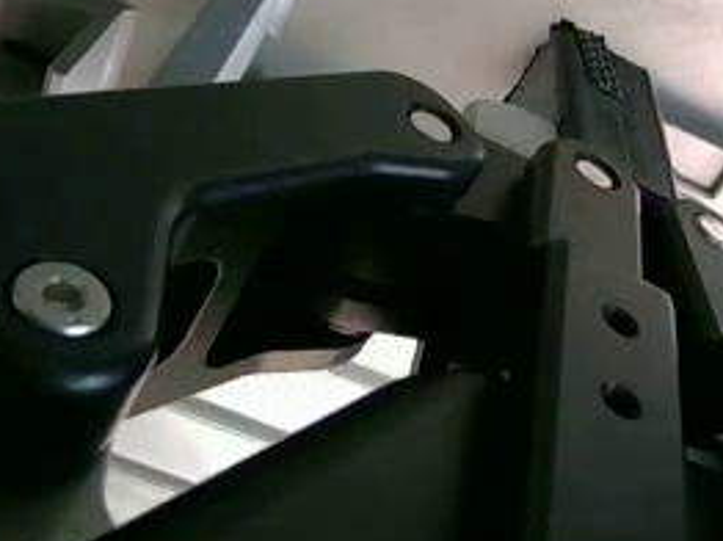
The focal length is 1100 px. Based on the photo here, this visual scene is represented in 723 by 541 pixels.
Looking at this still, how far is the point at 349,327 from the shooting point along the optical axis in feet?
0.387

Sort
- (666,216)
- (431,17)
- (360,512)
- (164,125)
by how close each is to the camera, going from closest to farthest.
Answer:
1. (360,512)
2. (164,125)
3. (666,216)
4. (431,17)

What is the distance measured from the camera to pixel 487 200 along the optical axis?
118 millimetres

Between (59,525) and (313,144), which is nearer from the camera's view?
(59,525)

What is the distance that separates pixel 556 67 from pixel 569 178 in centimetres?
4.1

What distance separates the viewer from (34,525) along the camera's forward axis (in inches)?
3.08

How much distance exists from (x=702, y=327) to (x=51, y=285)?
6.3 centimetres

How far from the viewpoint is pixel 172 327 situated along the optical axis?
0.334ft

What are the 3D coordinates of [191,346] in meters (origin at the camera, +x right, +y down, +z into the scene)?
(-0.015, 0.007, 0.104)

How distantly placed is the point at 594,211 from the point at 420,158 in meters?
0.019

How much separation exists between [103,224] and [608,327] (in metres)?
0.042

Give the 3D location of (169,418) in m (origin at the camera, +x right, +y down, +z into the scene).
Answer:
(-0.063, 0.049, 0.383)

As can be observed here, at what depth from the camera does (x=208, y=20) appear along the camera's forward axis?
215mm

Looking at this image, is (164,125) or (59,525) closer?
(59,525)

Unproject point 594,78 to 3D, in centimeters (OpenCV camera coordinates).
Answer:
(3.3, -2.7, 15.2)

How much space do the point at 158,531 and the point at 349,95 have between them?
57 millimetres

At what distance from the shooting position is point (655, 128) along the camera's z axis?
0.146 meters

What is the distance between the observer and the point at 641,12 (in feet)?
0.858

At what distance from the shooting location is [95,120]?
97 mm

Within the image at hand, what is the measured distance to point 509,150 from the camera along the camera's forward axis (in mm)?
130

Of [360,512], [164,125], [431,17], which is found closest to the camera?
[360,512]

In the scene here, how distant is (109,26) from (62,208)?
20.0 centimetres

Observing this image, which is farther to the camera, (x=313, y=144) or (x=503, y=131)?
(x=503, y=131)
